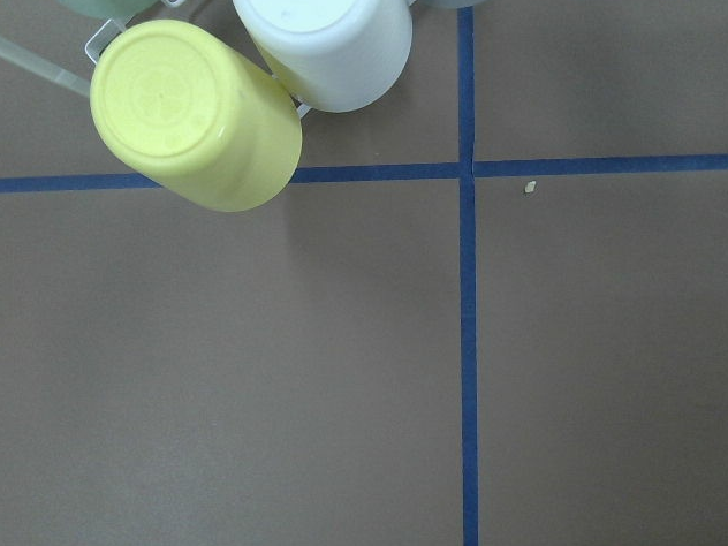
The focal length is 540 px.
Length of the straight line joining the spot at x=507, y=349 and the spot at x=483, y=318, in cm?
2.5 centimeters.
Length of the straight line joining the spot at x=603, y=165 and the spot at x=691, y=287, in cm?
9.3 centimeters.
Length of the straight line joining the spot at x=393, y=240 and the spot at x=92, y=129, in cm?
21.4 centimeters.
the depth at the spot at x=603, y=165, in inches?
13.0 inches.
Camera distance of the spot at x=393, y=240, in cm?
34.5 centimeters.
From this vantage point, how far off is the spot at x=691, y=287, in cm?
33.0 centimeters.
